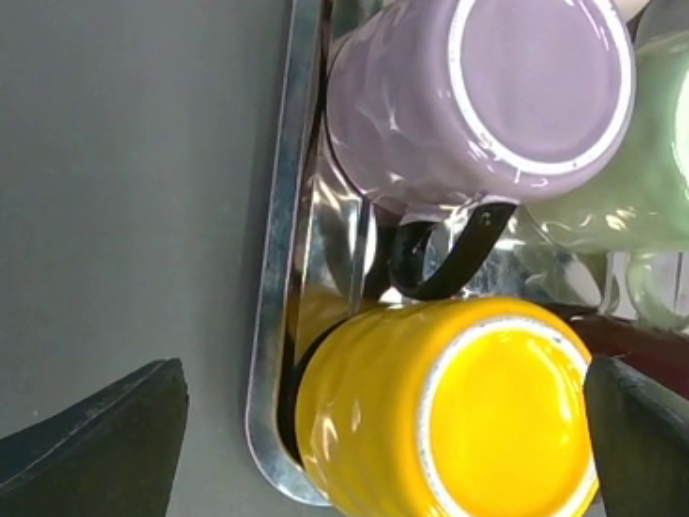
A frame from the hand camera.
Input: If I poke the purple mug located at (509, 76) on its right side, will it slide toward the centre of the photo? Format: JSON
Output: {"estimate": "yes"}
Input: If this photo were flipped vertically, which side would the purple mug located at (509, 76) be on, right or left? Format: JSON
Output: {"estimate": "right"}
